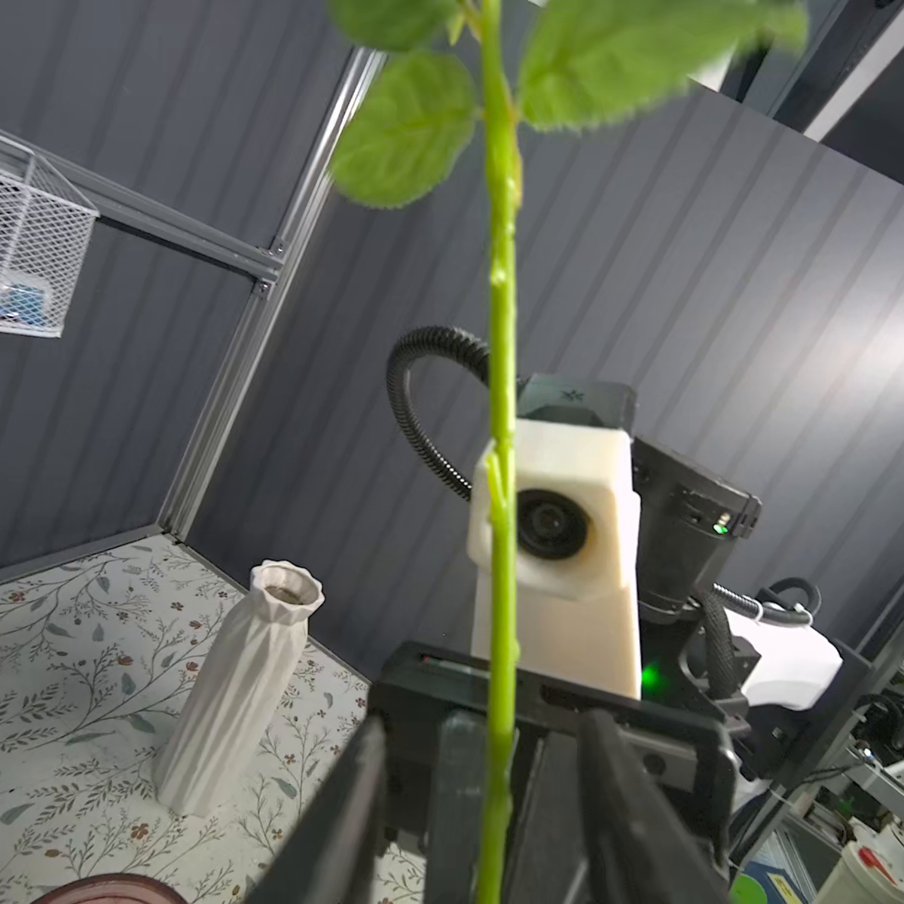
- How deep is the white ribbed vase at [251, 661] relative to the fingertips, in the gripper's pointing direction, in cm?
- 27.7 centimetres
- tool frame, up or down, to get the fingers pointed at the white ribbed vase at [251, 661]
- Down
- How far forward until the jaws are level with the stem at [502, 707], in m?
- 0.006 metres
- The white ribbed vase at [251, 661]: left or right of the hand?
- Left
